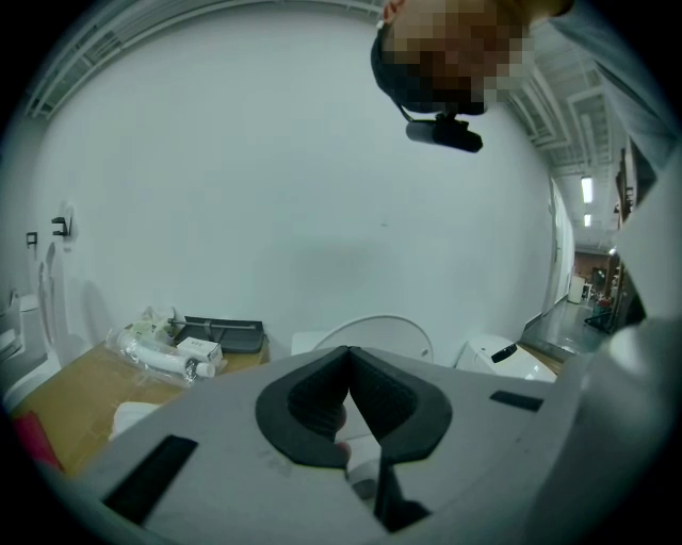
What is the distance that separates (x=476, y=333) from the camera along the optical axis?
0.742 metres

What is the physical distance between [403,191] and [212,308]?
30.22 inches

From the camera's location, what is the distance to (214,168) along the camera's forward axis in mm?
376

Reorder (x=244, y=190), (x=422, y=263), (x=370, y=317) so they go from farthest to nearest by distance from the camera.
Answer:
(x=422, y=263)
(x=244, y=190)
(x=370, y=317)

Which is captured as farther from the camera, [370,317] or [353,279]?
[353,279]

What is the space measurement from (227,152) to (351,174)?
0.412 meters

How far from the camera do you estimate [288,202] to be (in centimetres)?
44.9

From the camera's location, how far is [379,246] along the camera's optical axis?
0.533m

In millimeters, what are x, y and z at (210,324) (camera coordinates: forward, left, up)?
(360, 365, -145)

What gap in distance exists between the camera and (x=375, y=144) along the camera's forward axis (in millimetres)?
484

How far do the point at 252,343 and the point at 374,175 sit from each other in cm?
66.7

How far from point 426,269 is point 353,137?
1.836 ft

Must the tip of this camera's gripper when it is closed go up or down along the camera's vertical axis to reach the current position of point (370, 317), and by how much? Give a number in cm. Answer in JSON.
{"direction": "down", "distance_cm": 4.1}

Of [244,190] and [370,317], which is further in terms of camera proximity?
[244,190]

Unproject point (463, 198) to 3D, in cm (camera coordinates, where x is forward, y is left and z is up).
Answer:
(59.9, -55.2, 33.7)

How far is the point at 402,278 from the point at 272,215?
48.5cm

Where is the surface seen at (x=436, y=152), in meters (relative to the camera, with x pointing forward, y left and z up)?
(0.544, -0.406, 0.517)

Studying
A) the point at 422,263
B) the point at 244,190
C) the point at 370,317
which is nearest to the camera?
the point at 370,317

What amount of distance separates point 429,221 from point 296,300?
1.866ft

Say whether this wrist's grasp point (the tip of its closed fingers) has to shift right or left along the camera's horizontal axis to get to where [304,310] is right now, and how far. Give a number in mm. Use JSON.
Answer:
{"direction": "left", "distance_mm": 131}

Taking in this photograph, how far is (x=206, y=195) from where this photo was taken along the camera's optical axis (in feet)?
1.256

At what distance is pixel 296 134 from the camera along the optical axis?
1.382 ft

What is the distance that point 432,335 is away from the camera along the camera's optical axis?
2.118 ft

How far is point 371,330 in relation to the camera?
1.058ft

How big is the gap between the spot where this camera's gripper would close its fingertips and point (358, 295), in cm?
43.0

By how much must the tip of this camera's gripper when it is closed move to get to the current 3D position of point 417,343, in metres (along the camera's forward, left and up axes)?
(0.236, -0.170, -0.118)

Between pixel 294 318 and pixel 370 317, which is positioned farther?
pixel 294 318
